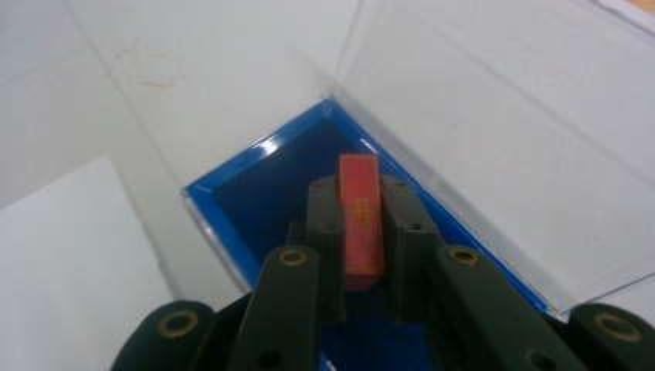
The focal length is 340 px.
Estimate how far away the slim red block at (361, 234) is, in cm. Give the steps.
Actual size ~ 3.9 cm
Opposite edges: (357, 154), (365, 290)
Size in the image = sqrt((365 - 357)**2 + (290 - 154)**2) = 136 px
Depth = focal length * actual size / size in the image = 340 * 3.9 / 136 = 9.8 cm
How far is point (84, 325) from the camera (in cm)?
13.7
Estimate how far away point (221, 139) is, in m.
0.179
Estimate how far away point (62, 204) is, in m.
0.162
